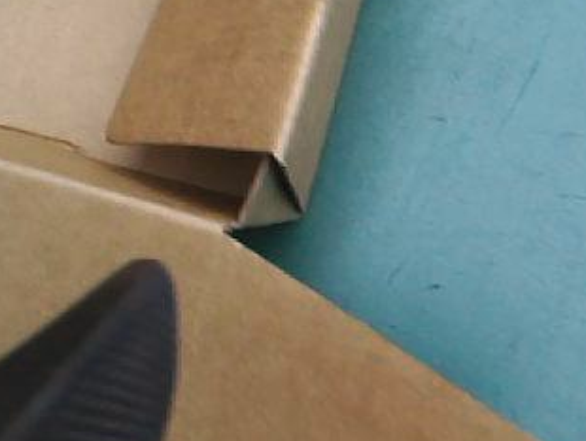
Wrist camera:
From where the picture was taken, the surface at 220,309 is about 20.5 centimetres away.
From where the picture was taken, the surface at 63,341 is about 10.2 centimetres away.
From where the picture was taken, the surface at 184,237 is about 20.7 centimetres away.
